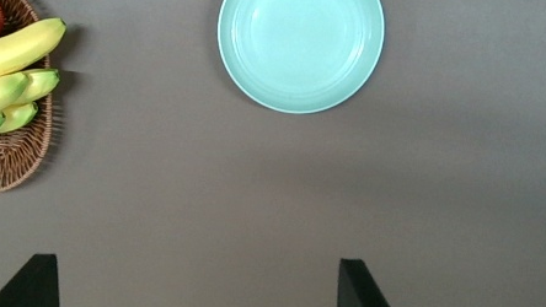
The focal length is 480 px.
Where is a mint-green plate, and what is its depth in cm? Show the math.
Location: (300, 30)
Edge pixels: (218, 29), (383, 29)
Size in pixels = 383 - 218 = 165 px
Real size ≈ 19.8 cm
Depth = focal length × real size / size in pixels = 480 × 19.8 / 165 = 57.6 cm
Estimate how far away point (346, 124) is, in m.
0.614
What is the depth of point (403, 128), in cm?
61.3
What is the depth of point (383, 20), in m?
0.591
